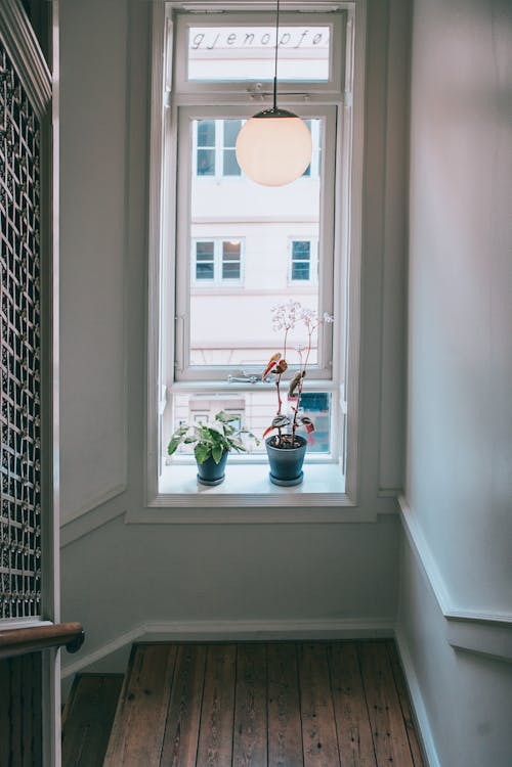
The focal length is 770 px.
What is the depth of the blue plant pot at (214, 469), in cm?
328.9
